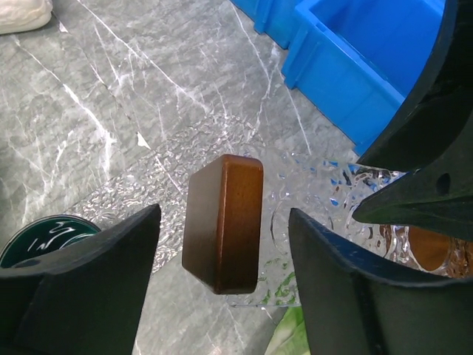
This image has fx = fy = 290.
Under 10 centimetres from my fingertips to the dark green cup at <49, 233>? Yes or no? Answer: No.
